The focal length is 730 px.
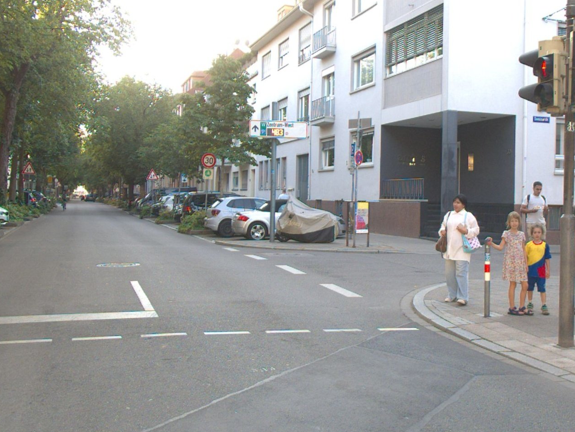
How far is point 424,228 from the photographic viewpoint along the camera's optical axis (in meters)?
24.7

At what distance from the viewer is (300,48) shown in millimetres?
39291

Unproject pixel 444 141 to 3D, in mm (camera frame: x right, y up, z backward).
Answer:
(4983, 2249, -22999)

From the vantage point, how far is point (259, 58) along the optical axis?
4784cm

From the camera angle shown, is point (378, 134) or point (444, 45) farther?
point (378, 134)

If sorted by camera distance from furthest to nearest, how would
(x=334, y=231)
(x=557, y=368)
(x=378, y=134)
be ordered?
(x=378, y=134)
(x=334, y=231)
(x=557, y=368)

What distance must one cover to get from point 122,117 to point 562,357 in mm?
59276

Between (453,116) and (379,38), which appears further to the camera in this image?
(379,38)

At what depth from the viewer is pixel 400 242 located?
2307 centimetres

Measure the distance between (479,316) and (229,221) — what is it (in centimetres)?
1842

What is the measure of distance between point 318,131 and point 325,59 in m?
3.30

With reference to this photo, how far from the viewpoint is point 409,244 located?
22221 mm

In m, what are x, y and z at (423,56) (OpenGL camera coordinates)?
(4.70, 5.24, -24.98)

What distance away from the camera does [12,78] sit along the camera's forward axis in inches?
1302

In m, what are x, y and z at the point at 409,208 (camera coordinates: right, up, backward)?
(4.28, 0.23, -25.61)

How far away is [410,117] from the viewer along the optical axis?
25.6 meters

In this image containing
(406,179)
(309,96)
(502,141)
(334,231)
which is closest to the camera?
(334,231)

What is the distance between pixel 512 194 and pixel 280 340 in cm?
1766

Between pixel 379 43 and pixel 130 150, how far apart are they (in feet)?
125

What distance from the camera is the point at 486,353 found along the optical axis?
7.37 meters

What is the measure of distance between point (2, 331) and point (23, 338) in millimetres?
498

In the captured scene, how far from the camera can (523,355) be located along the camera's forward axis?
24.0ft

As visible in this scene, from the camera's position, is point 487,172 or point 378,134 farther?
point 378,134
